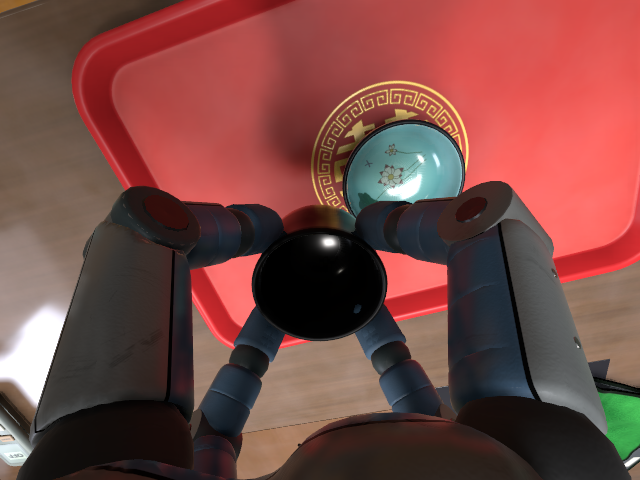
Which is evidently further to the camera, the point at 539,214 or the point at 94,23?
the point at 539,214

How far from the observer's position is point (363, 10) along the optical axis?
0.636 feet

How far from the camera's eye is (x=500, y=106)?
21.9cm

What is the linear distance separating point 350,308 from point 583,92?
0.221 meters

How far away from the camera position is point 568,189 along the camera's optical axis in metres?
0.246

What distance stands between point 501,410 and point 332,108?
20.9 cm

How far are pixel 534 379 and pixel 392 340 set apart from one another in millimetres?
104

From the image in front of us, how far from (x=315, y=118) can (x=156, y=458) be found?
0.214 m

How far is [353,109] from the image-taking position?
8.62 inches

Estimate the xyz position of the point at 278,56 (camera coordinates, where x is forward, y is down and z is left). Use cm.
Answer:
(20.5, -12.0, 2.7)

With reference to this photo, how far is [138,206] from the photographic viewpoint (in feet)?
0.248

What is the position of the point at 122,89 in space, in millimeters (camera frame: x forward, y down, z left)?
(213, -103, 135)

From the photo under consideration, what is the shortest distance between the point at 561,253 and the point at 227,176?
0.950 ft

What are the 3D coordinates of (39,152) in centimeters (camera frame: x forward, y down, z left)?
(23.4, -6.6, 21.0)

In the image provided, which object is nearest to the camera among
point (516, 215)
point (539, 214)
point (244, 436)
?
point (516, 215)

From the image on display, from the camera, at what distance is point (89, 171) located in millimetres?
241

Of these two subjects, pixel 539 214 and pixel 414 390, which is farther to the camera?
pixel 539 214

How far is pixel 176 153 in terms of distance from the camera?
0.762 ft

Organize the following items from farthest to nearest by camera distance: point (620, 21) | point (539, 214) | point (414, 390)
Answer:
point (539, 214), point (620, 21), point (414, 390)

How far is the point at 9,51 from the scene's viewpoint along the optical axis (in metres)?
0.205

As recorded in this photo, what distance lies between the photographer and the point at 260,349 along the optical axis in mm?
147

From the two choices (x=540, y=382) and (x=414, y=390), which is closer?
(x=540, y=382)

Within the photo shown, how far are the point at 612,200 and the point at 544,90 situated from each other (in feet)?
0.371
